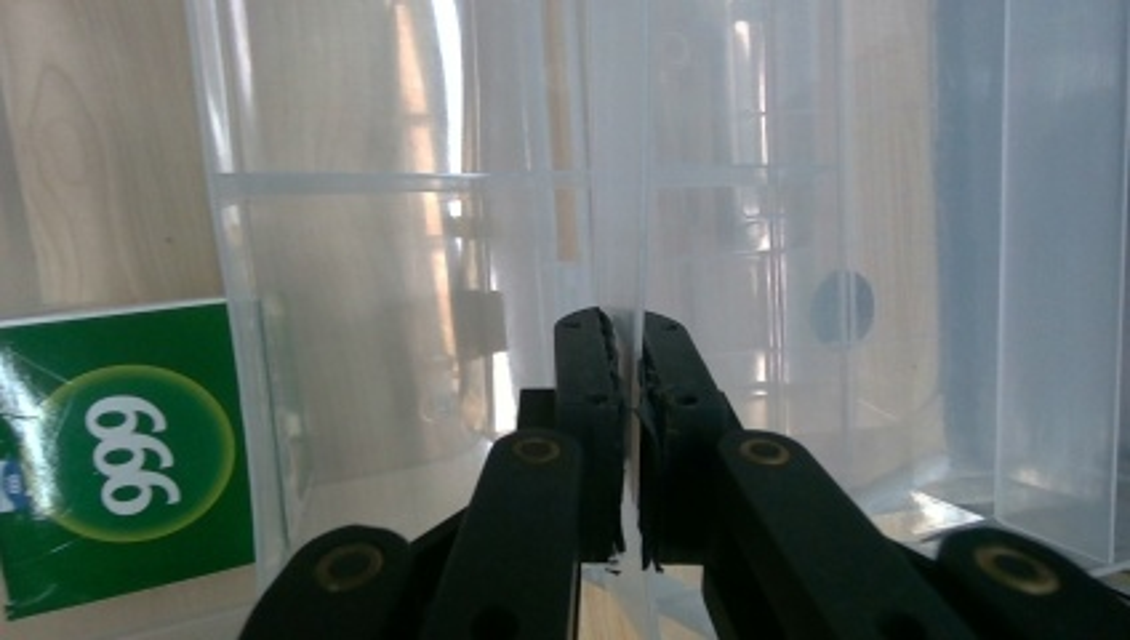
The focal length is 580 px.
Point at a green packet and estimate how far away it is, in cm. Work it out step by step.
Location: (123, 460)
Opposite edges: (101, 316), (132, 591)
Apparent span = √((132 - 101)² + (591 - 316)²) = 277 px
Physical span ≈ 8.4 cm
Distance from the camera = focal length · physical span / apparent span = 580 · 8.4 / 277 = 17.6 cm
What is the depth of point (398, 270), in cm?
26.1
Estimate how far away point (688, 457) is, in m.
0.081
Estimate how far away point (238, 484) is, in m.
0.183
